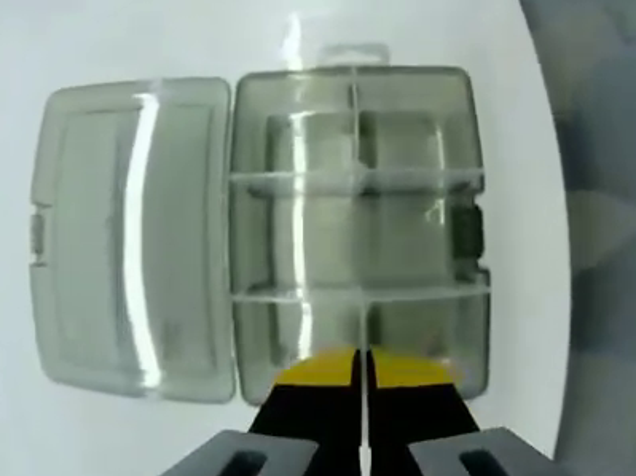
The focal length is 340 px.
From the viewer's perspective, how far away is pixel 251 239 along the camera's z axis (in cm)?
17.3

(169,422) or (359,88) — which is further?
(169,422)

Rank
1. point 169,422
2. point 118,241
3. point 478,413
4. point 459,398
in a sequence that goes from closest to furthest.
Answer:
point 459,398, point 118,241, point 478,413, point 169,422

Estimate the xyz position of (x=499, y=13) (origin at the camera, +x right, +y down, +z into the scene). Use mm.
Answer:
(134, -168, 186)

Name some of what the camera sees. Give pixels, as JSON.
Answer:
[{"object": "clear plastic box", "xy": [357, 233]}]

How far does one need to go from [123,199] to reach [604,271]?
1.012 feet

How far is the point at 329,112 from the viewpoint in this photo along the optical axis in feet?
0.632

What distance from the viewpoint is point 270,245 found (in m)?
0.196

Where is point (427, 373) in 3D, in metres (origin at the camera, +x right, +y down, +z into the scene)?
(0.031, 0.040, 0.089)

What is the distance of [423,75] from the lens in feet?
0.477

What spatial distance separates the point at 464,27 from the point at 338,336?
224 mm

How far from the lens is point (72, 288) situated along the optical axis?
14.8cm

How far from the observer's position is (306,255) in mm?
193

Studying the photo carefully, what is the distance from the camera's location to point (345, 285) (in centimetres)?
19.1

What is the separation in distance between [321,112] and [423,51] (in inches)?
3.24

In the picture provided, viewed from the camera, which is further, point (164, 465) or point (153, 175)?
point (164, 465)

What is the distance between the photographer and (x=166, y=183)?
0.529ft

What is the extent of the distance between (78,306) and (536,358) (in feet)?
0.905
